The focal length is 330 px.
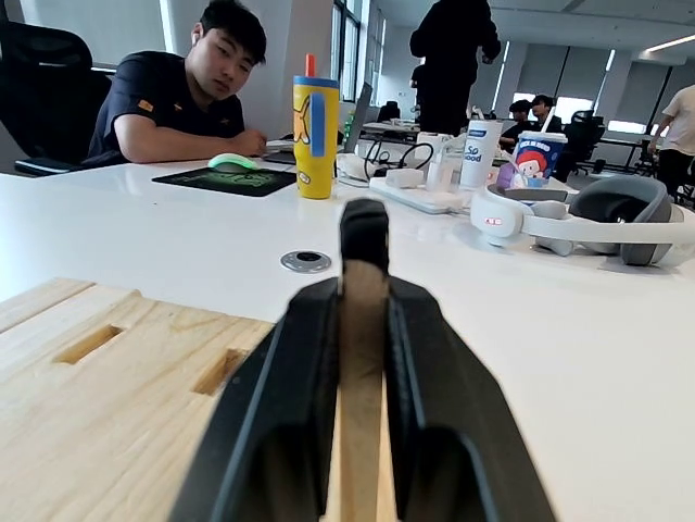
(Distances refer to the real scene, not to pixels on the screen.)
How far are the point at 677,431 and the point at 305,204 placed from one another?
544mm

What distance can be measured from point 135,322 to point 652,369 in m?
0.376

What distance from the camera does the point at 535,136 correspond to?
2.228ft

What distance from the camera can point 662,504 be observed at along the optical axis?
157mm

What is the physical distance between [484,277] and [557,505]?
25.8cm

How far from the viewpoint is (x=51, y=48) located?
3.928ft

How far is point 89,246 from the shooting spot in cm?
36.0

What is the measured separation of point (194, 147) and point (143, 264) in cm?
69.5

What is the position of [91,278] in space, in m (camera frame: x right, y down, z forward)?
(-0.238, 0.003, 0.299)

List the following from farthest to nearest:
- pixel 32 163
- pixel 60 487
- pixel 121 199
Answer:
pixel 32 163, pixel 121 199, pixel 60 487

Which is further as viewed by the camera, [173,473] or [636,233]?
[636,233]

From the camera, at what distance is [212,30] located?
93.2 cm

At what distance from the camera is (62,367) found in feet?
0.566

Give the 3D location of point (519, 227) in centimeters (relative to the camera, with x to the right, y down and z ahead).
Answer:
(22.0, -6.4, 43.9)

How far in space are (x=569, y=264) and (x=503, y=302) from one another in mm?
181

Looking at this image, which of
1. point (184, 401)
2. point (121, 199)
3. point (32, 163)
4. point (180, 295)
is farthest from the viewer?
point (32, 163)

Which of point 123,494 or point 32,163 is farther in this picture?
point 32,163

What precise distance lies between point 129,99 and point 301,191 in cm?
56.9

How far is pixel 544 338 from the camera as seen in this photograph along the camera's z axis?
0.918 ft

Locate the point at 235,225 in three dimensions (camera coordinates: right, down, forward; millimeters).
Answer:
(-167, -70, 463)

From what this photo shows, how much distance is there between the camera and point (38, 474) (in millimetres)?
123

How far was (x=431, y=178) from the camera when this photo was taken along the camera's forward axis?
2.191 ft
